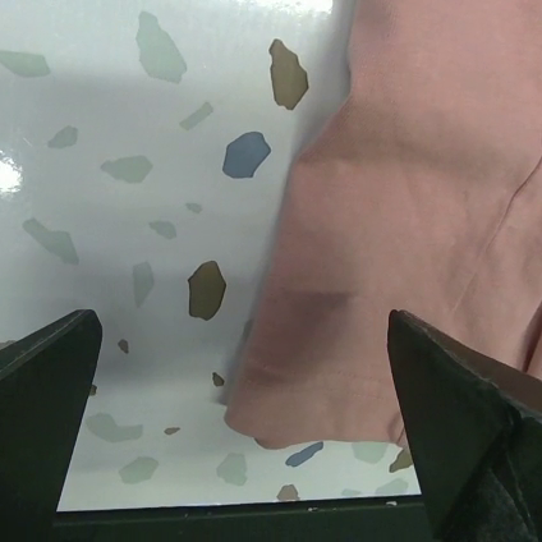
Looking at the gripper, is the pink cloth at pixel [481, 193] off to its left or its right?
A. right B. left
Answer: A. right
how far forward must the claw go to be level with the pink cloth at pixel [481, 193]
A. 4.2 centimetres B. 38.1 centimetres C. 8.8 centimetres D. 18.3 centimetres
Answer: A. 4.2 centimetres
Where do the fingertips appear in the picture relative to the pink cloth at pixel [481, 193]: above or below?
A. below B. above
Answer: A. below
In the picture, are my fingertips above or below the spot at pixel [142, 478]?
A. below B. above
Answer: B. above
